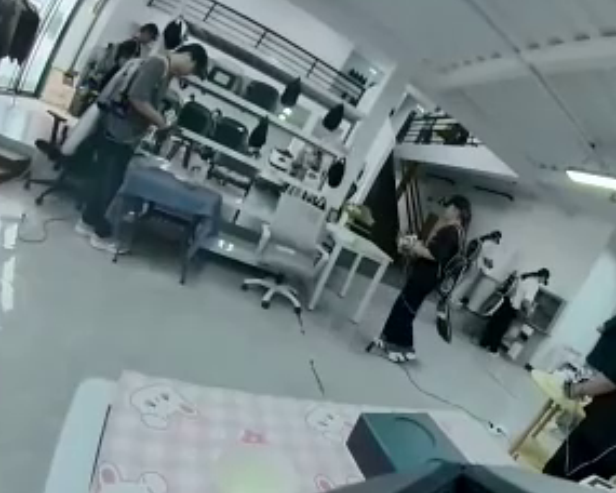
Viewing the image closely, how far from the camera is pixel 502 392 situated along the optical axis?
2662mm

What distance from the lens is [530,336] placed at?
3.627 meters

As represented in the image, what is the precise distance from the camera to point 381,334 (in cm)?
282.1

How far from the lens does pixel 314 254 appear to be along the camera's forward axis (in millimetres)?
3018

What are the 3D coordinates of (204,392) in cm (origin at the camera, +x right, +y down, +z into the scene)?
(-16.9, 21.2, 50.2)

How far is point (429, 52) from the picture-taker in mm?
3054

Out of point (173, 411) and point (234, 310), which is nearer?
point (173, 411)

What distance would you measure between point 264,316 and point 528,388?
122.09 inches

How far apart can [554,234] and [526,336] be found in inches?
59.91

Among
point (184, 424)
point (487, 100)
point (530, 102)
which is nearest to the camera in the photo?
point (184, 424)

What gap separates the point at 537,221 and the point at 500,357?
2.079 m

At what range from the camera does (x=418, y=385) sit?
2.319m

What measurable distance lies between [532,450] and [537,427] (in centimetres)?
20.7

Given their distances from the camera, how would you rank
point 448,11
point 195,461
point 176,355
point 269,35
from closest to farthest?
1. point 195,461
2. point 176,355
3. point 448,11
4. point 269,35

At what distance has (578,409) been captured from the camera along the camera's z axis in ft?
3.675

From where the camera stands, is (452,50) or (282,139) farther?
(282,139)

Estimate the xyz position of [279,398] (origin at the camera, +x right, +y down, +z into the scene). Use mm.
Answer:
(-60, 254, 551)

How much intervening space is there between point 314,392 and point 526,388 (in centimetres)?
280.4

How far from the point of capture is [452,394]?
2341 millimetres

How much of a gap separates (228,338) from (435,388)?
162.0cm

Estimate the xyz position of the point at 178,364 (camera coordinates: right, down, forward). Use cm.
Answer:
(-69.9, 57.5, 173.7)

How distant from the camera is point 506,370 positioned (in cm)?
331.9
